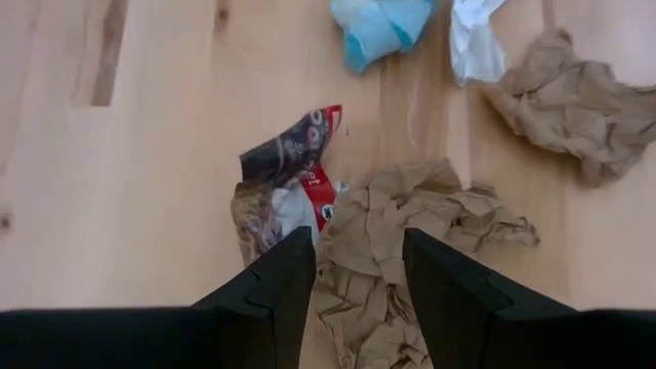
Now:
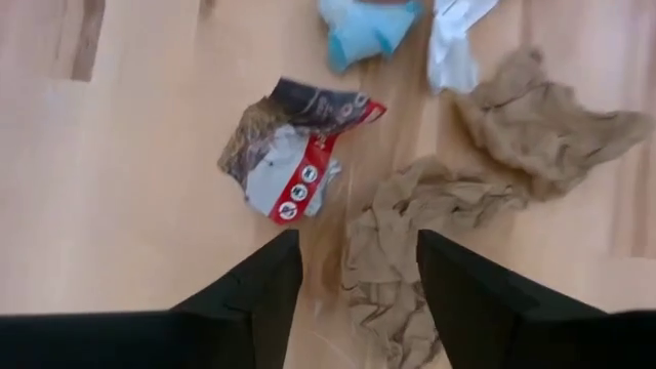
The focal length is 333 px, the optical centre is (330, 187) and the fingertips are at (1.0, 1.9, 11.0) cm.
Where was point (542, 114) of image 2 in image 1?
[580, 95]
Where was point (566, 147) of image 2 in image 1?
[613, 125]
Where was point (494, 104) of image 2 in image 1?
[526, 90]
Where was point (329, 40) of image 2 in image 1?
[345, 41]
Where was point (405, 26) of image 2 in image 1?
[423, 17]
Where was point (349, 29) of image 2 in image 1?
[364, 27]
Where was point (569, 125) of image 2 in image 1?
[612, 103]
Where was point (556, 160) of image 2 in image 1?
[604, 140]
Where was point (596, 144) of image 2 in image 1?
[647, 119]
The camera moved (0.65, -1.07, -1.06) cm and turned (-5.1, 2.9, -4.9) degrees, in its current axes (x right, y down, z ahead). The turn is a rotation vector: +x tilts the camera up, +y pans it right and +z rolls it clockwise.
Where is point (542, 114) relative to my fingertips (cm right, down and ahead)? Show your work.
Same point in image 1: (580, 95)
Lens distortion: small
Without the rotation = (580, 95) rotated by (5.1, -2.9, 4.9) degrees = (569, 87)
Disparity in x = 569 - 542 = 27 px
Pixels from centre = 569 - 330 = 239 px
Depth = (focal length · move right - pixels from centre · move ahead) / disparity = (333 · 0.65 - 239 · (-1.06)) / 27 = (216.45 - (-253.34)) / 27 = 469.79 / 27 = 17.4 cm
Right of the camera = (x - centre x) · depth / focal length = (542 - 330) · 17.4 / 333 = 11.1 cm
Down from the camera = (y - centre y) · depth / focal length = (114 - 187) · 17.4 / 333 = -3.8 cm
Offset = (right, down, depth) - fingertips = (11.1, -3.8, 17.4) - (1.0, 1.9, 11.0) = (10.1, -5.7, 6.4) cm
Between the fingers? no
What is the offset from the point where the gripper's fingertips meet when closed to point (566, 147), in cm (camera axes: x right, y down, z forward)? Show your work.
Same point in image 1: (613, 125)
Lens distortion: small
Without the rotation = (613, 125) rotated by (5.1, -2.9, 4.9) degrees = (595, 120)
Disparity in x = 595 - 566 = 29 px
Pixels from centre = 595 - 330 = 265 px
Depth = (focal length · move right - pixels from centre · move ahead) / disparity = (333 · 0.65 - 265 · (-1.06)) / 29 = (216.45 - (-280.9)) / 29 = 497.35 / 29 = 17.2 cm
Right of the camera ≈ 12.4 cm
Down from the camera ≈ -2.1 cm
Offset = (right, down, depth) - fingertips = (12.4, -2.1, 17.2) - (1.0, 1.9, 11.0) = (11.4, -4.0, 6.2) cm
Between the fingers? no
